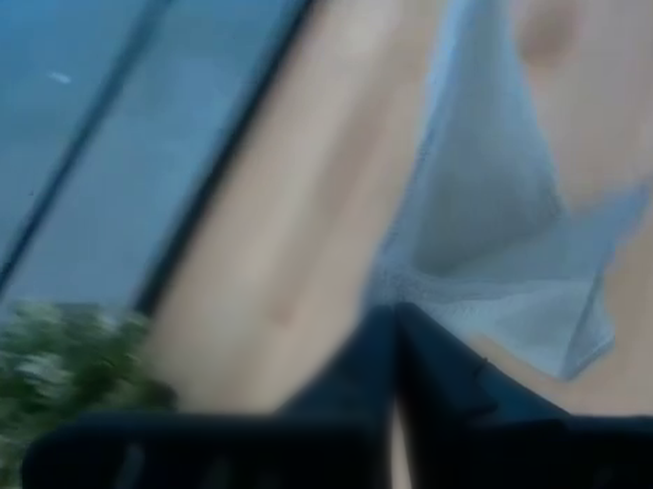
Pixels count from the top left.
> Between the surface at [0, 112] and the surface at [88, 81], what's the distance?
42.9 cm
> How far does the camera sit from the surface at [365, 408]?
6.0 cm
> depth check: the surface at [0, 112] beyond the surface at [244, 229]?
yes
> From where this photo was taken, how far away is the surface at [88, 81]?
192.9 cm
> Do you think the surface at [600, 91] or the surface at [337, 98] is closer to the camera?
the surface at [600, 91]
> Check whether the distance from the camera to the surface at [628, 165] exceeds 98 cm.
no
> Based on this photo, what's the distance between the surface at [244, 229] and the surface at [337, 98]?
18.1 cm
